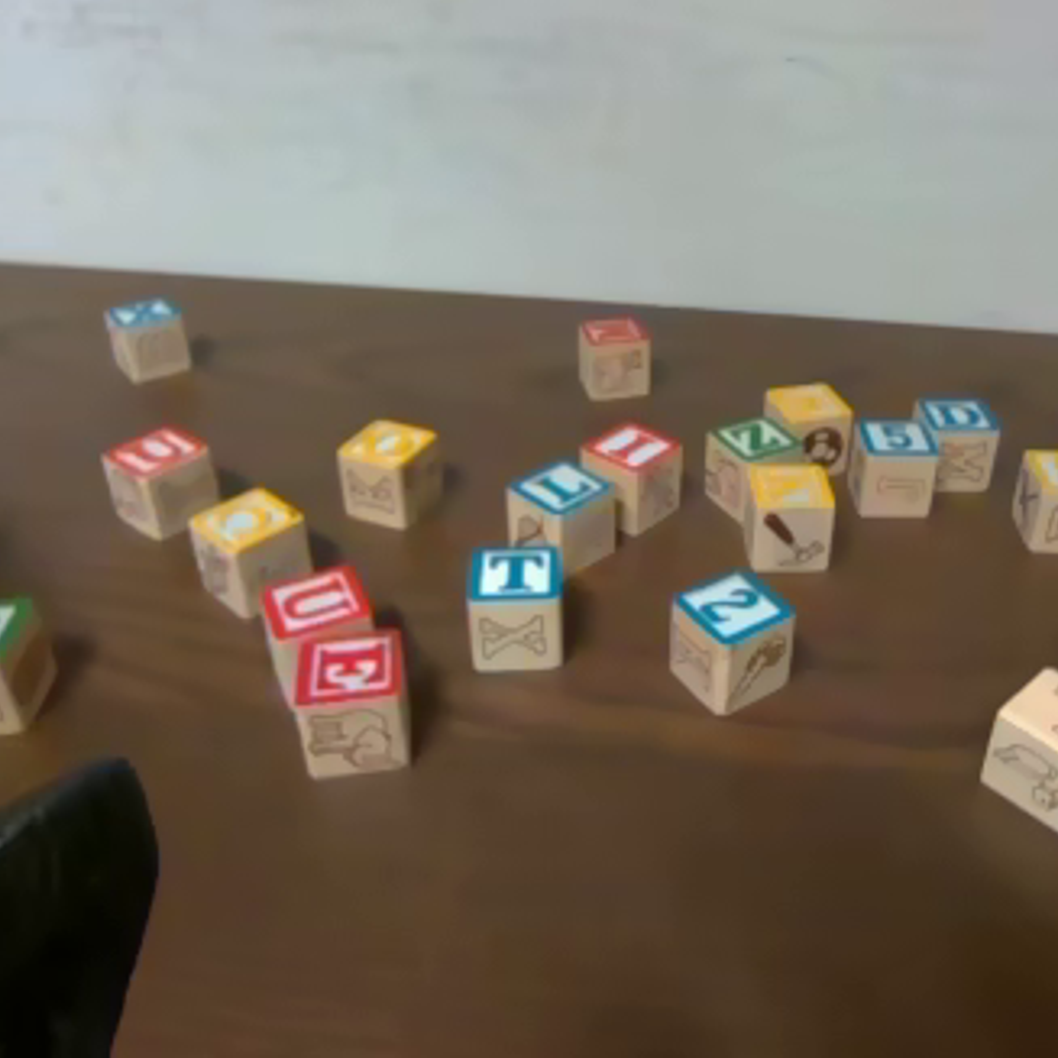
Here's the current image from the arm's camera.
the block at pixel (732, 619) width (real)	4 cm.
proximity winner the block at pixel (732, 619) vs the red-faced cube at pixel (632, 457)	The block.
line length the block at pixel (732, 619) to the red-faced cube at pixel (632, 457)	10 cm.
